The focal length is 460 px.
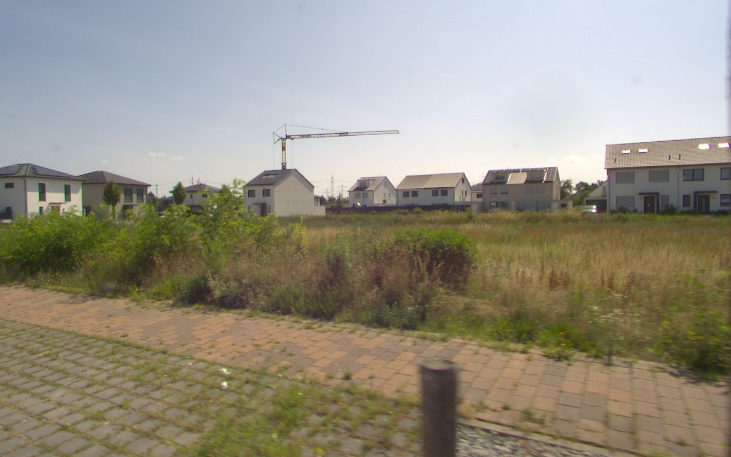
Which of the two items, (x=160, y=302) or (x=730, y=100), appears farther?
(x=160, y=302)

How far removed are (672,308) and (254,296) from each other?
5.17m

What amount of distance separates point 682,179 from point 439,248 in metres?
60.5

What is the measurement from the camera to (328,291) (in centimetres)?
634

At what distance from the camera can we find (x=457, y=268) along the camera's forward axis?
6.97 metres

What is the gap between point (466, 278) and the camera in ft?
22.5

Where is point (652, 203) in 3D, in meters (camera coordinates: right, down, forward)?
(34.18, -2.87, 57.13)

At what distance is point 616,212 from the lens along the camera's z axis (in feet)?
191

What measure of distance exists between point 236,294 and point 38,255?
6.20 meters

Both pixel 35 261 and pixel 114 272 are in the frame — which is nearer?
pixel 114 272

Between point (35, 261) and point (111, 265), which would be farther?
point (35, 261)

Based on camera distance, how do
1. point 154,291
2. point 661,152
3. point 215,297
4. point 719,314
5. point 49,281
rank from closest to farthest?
point 719,314 → point 215,297 → point 154,291 → point 49,281 → point 661,152

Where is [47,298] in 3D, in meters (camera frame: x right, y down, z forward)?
(-5.36, 1.14, 7.55)

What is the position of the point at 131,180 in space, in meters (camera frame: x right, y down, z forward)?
(-40.34, -7.92, 77.42)

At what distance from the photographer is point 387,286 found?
237 inches

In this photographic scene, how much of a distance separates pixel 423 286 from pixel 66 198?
71.0 m

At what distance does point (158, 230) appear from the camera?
839 cm

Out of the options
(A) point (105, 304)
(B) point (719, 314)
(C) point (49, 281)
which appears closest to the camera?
(B) point (719, 314)

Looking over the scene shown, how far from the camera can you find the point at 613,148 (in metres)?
63.3

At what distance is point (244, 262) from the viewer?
24.6 feet

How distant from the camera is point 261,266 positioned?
7544 mm

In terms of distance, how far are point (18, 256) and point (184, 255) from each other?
15.7 ft

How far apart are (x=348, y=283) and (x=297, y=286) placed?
73 centimetres
